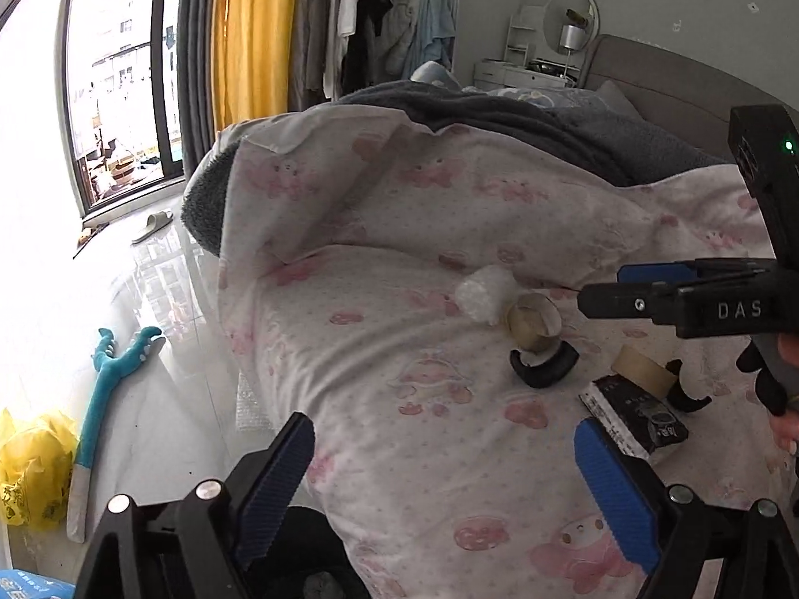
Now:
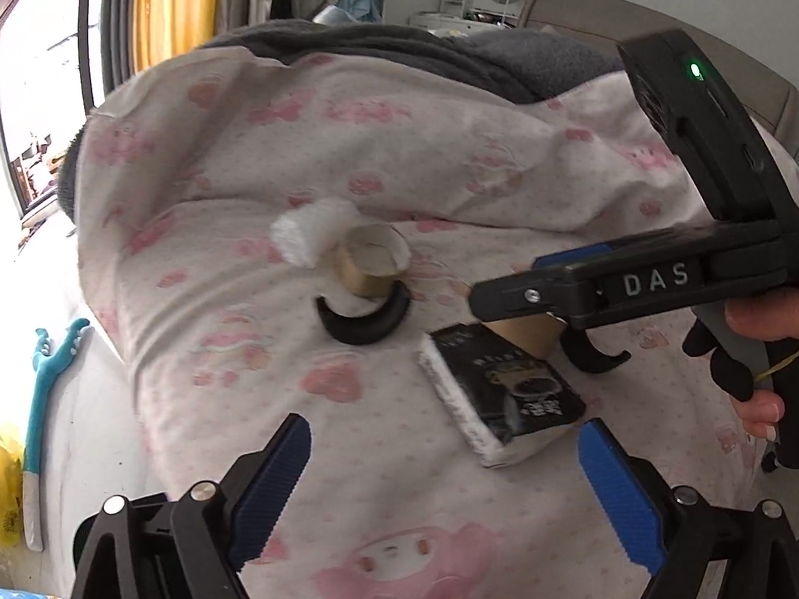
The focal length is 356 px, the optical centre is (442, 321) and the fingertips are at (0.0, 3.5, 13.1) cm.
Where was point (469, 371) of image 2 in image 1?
[623, 408]
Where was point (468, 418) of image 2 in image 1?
[626, 438]
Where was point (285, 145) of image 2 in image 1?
[442, 210]
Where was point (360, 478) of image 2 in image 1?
[558, 480]
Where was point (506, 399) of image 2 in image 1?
[649, 425]
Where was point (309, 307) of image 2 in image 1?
[493, 356]
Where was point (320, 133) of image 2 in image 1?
[473, 204]
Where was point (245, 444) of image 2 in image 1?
[467, 459]
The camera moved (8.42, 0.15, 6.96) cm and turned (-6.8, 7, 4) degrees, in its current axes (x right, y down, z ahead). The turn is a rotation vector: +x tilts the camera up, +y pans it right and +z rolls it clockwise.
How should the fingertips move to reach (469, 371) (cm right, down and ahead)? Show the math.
In image 1: (623, 408)
Lens distortion: too large to triangulate
Estimated depth ≈ 15.6 cm
Right of the camera = (x − centre x) × depth ÷ focal length = (469 − 442) × 15.6 ÷ 356 = 1.2 cm
Down from the camera = (y − centre y) × depth ÷ focal length = (371 − 321) × 15.6 ÷ 356 = 2.2 cm
Offset = (right, down, depth) − fingertips = (1.2, 2.2, 15.6) − (0.0, 3.5, 13.1) = (1.2, -1.3, 2.5) cm
Would the fingertips close on that exact spot? no
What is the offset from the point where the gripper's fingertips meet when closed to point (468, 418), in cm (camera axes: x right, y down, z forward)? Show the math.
In image 1: (626, 438)
Lens distortion: too large to triangulate
Estimated depth ≈ 14.5 cm
Right of the camera ≈ 1.1 cm
Down from the camera ≈ 4.1 cm
Offset = (right, down, depth) − fingertips = (1.1, 4.1, 14.5) − (0.0, 3.5, 13.1) = (1.1, 0.6, 1.4) cm
Would the fingertips close on that exact spot? maybe
